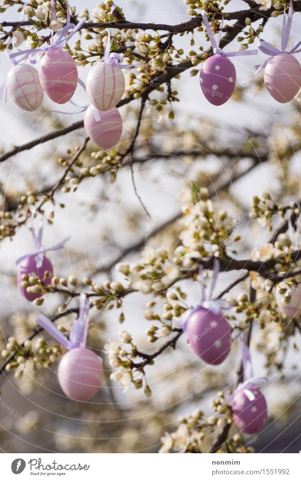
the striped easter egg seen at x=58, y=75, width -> About 3.6 centimetres.
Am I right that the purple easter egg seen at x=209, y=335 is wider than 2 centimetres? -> Yes.
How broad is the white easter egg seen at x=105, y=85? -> About 3.5 centimetres.
